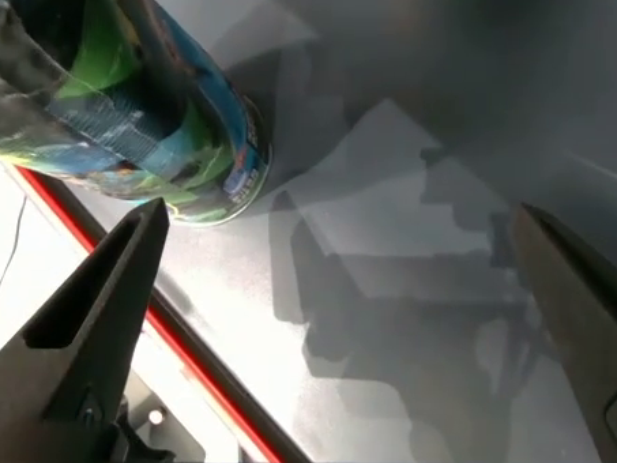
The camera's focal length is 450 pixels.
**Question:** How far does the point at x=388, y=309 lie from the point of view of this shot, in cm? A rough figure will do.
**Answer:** 22

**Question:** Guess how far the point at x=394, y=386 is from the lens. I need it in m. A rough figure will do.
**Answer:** 0.21

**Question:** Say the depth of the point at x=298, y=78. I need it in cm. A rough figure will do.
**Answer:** 23

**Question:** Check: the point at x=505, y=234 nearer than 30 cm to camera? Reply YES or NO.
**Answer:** YES

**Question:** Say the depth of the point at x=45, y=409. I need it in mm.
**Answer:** 66

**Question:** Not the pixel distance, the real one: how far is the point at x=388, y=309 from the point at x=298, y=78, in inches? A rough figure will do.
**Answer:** 5

